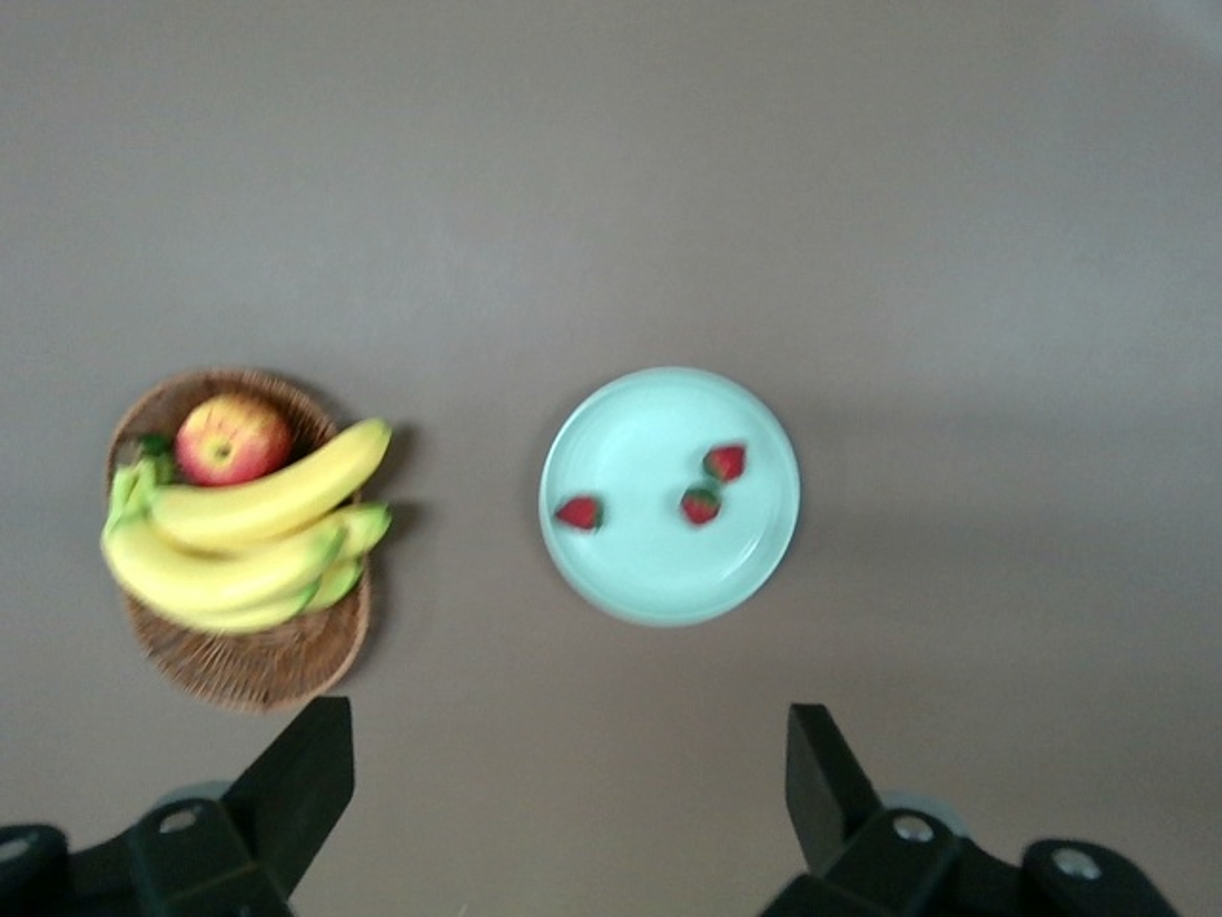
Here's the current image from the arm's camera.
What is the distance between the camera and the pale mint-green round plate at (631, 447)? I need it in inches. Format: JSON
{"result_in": 23.2}
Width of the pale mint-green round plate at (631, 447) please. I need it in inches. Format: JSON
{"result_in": 7.9}
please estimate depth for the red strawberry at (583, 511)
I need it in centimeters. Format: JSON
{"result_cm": 57.5}
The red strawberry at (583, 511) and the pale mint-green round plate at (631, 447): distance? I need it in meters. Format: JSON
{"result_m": 0.063}
